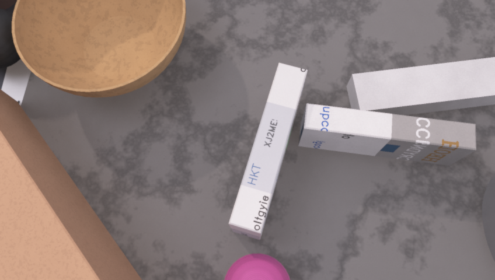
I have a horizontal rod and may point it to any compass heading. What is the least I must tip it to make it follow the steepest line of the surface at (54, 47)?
~48 degrees
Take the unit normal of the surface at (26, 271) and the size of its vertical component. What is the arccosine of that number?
~0 degrees
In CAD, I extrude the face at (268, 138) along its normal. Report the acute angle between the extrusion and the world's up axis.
~0 degrees
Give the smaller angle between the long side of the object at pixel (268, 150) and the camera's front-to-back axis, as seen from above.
~20 degrees
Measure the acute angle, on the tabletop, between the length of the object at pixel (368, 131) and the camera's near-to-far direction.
~78 degrees
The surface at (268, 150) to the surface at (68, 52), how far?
~7 inches
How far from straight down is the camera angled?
~18 degrees
